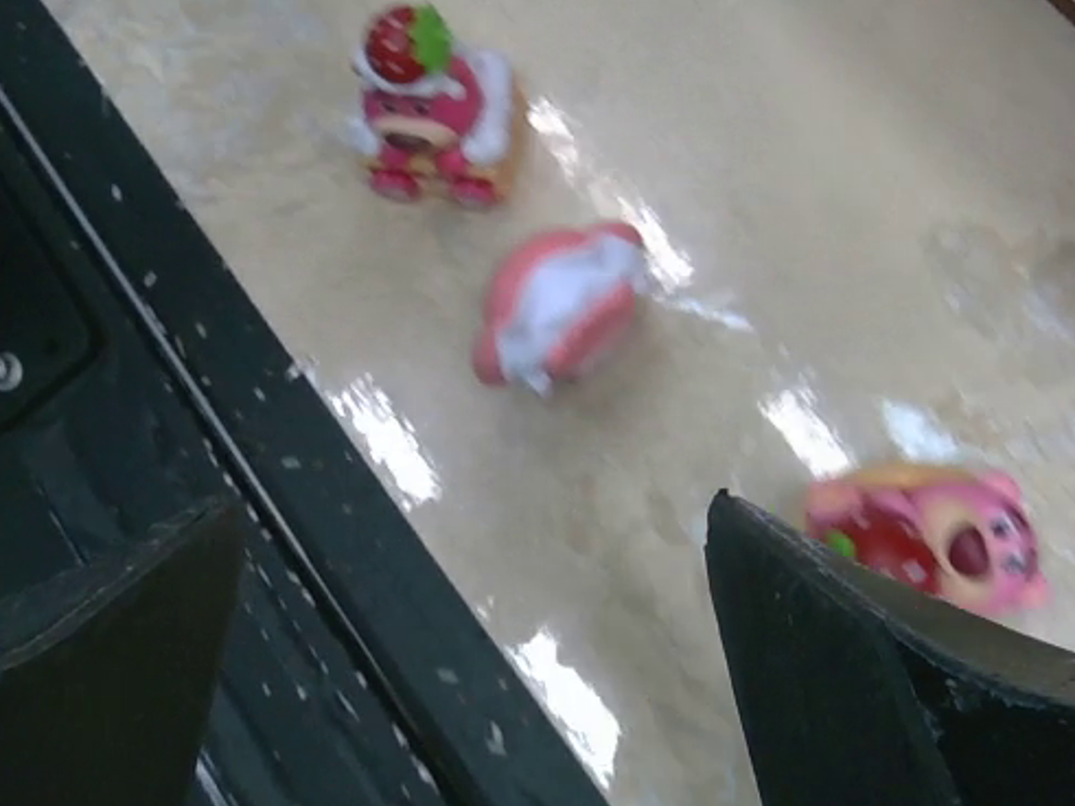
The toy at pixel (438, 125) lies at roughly 250 millimetres from the camera.
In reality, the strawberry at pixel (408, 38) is 22 millimetres wide.
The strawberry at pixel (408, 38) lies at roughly 224 millimetres from the camera.
